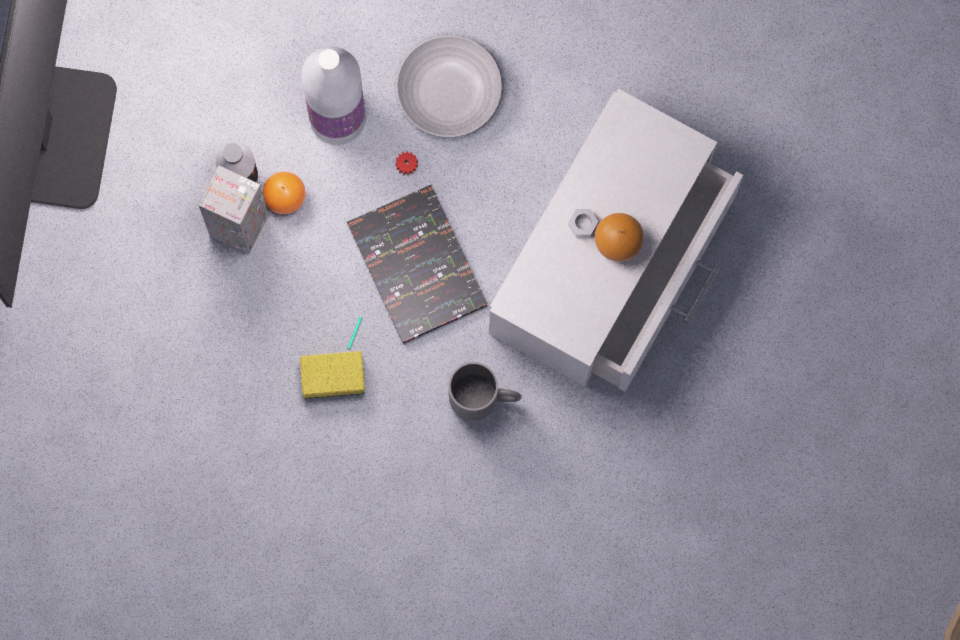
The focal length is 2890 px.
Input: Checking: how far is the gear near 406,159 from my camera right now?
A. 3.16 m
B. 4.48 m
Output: B. 4.48 m
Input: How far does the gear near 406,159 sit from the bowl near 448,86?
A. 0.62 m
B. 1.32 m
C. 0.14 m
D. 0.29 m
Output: C. 0.14 m
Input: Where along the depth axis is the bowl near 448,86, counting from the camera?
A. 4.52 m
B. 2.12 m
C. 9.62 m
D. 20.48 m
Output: A. 4.52 m
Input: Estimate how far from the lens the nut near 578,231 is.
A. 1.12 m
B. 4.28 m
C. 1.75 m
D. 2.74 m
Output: B. 4.28 m
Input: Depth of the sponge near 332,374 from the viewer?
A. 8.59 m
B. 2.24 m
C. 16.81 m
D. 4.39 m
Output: D. 4.39 m
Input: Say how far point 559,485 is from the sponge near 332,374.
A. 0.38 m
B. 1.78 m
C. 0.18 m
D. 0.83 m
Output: A. 0.38 m
